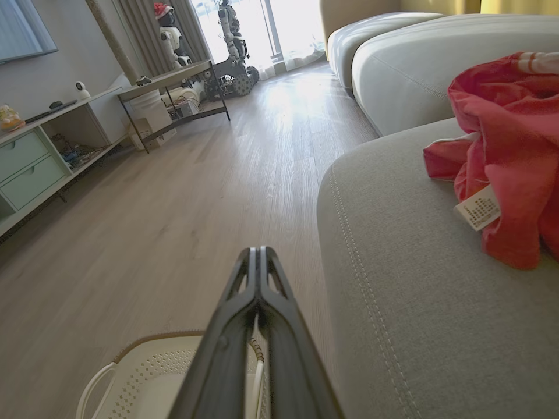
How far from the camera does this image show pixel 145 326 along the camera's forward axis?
75.8 centimetres

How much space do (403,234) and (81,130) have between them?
231.8 cm

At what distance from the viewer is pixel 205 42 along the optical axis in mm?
3239

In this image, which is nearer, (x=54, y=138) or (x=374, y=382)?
(x=374, y=382)

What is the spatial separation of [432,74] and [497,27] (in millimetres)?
329

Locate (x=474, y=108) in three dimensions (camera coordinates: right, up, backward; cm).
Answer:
(15.4, 8.0, -23.9)

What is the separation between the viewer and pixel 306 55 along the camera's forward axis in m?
3.358

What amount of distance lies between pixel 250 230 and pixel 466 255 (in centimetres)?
76.8

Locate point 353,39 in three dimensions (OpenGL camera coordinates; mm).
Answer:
(408, 941, -1619)

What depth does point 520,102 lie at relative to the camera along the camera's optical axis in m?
0.238

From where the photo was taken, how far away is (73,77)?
2.287 metres

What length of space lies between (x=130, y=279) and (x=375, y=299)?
2.955 feet

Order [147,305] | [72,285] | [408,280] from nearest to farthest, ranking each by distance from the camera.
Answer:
[408,280] < [147,305] < [72,285]

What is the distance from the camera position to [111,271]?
99.7 centimetres

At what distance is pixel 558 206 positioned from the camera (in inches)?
8.05

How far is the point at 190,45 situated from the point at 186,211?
289.0 cm

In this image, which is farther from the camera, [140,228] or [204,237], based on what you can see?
[140,228]

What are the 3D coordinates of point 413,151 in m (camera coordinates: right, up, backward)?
(0.184, 0.081, -0.413)

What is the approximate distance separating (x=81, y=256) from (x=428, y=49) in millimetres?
1462

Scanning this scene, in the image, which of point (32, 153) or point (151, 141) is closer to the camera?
point (32, 153)

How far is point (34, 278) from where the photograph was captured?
3.616 ft

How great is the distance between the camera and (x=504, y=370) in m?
0.185

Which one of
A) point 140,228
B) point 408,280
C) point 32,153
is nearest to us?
point 408,280
